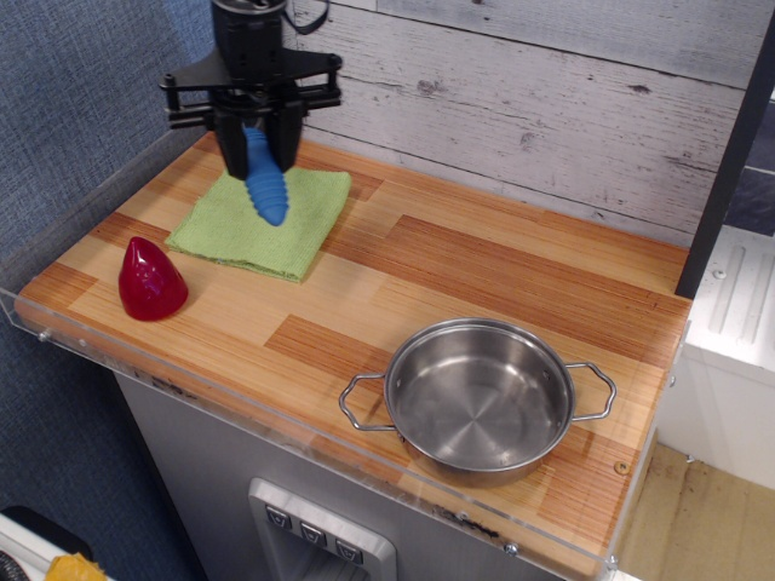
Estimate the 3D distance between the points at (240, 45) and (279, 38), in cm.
2.1
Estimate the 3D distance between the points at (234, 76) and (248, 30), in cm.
2.8
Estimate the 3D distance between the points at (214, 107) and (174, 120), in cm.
2.3
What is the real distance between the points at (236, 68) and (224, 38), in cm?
1.7
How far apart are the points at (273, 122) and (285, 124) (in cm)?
3.0
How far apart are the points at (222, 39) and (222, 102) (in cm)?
3.3
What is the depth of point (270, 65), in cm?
39.7
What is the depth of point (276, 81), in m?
0.405
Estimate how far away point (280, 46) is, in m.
0.391
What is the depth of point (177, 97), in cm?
40.1
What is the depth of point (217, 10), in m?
0.367
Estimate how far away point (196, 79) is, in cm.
39.8
